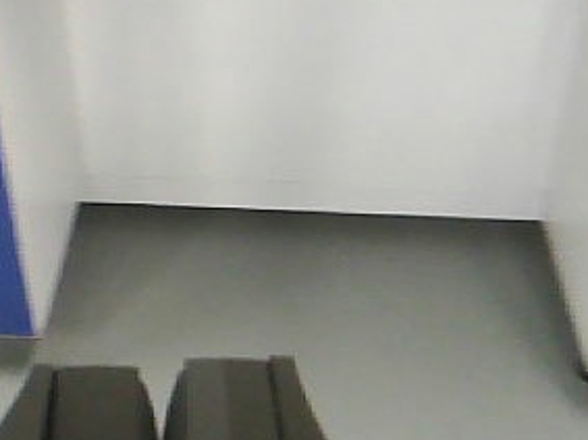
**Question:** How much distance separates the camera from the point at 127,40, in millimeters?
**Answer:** 1315 millimeters, roughly.

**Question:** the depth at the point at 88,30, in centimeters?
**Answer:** That's 130.6 centimeters.

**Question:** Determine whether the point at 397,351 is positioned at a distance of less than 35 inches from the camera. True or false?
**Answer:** false

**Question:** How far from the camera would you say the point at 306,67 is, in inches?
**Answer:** 52.7 inches or so.

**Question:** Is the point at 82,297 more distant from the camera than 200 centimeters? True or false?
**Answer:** false

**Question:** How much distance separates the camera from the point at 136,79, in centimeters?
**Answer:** That's 135.3 centimeters.

